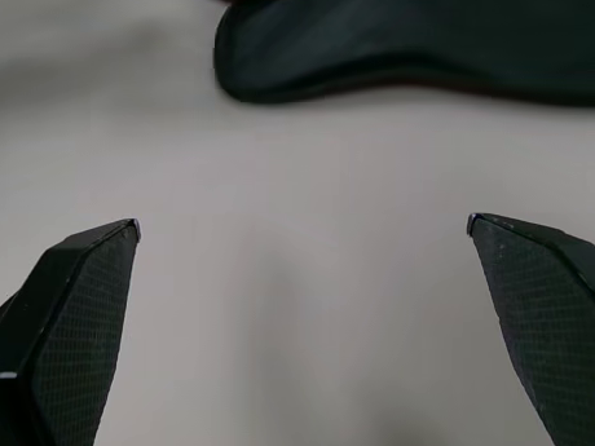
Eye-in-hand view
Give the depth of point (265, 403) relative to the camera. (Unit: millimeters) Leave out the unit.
152
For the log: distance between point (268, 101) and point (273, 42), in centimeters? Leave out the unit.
5
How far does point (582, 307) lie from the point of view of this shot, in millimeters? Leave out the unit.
73
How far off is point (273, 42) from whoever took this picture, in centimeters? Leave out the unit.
27
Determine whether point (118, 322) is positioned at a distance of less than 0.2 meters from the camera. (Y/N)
Y.
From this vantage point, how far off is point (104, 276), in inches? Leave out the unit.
3
